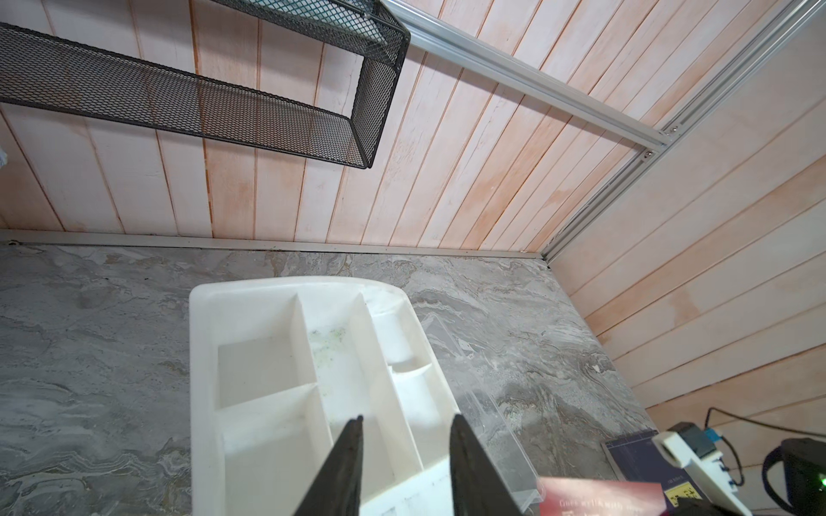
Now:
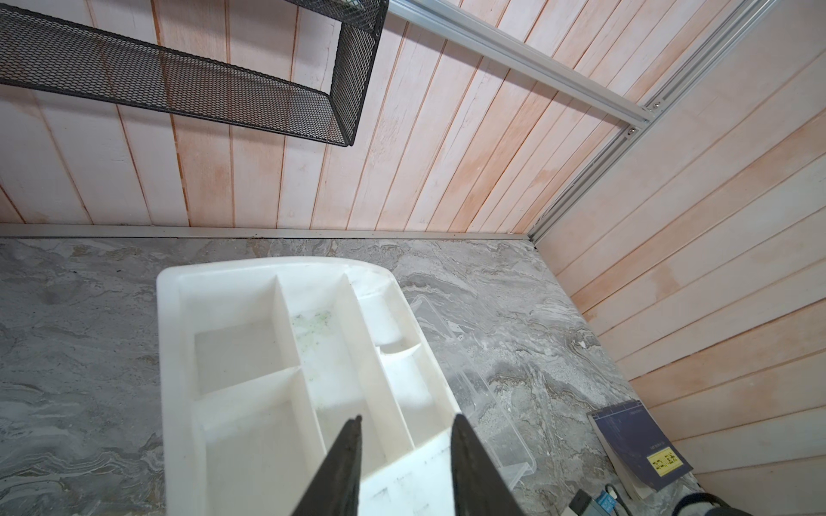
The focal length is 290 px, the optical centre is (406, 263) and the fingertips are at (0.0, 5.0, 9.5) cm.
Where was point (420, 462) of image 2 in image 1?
[428, 483]
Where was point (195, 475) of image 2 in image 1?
[217, 484]
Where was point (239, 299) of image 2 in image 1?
[261, 314]
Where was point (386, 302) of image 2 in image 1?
[399, 320]
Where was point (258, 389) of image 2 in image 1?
[276, 403]
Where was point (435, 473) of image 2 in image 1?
[442, 494]
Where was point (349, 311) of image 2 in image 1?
[364, 330]
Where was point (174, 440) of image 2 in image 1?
[199, 450]
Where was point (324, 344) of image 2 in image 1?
[338, 360]
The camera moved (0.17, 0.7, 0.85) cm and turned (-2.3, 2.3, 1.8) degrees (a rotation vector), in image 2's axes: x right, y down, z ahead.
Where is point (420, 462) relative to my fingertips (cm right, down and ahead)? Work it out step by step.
In image 1: (428, 483)
Lens distortion: small
With the camera's turn undone = (428, 483) rotated by (2.3, -2.3, -1.8) degrees = (422, 464)
Shift in x = 422 - 420 = 2 px, too small to triangulate
Estimated depth ≈ 20.3 cm
Right of the camera ≈ 1.0 cm
Down from the camera ≈ 13.0 cm
Offset = (right, down, depth) - fingertips = (1.0, 13.0, 20.3) - (0.0, 5.0, 9.5) = (1.0, 8.0, 10.8) cm
Between the fingers? no
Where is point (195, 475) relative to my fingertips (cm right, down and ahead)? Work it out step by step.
In image 1: (217, 484)
Lens distortion: small
With the camera's turn undone = (217, 484) rotated by (2.3, -2.3, -1.8) degrees = (213, 478)
Shift in x = 213 - 195 = 18 px
Pixels from centre = 213 - 406 = -193 px
Depth = (focal length * move right - pixels from centre * move ahead) / shift = (290 * 0.17 - (-193) * 0.85) / 18 = (49.3 - (-164.05)) / 18 = 213.35 / 18 = 11.9 cm
Right of the camera ≈ -8.7 cm
Down from the camera ≈ 8.2 cm
Offset = (right, down, depth) - fingertips = (-8.7, 8.2, 11.9) - (0.0, 5.0, 9.5) = (-8.7, 3.2, 2.4) cm
Between the fingers? no
